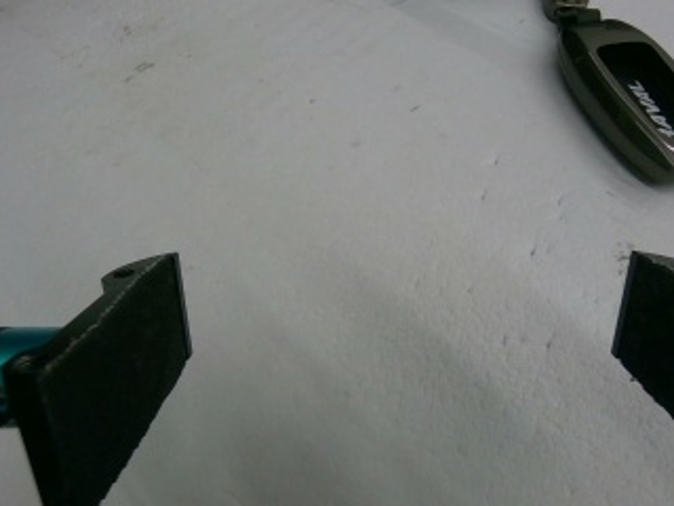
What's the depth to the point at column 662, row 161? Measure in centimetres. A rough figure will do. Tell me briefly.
Roughly 16 cm.
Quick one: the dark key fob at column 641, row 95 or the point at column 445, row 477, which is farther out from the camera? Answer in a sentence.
It would be the dark key fob at column 641, row 95.
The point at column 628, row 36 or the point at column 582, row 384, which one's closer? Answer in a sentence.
That would be the point at column 582, row 384.
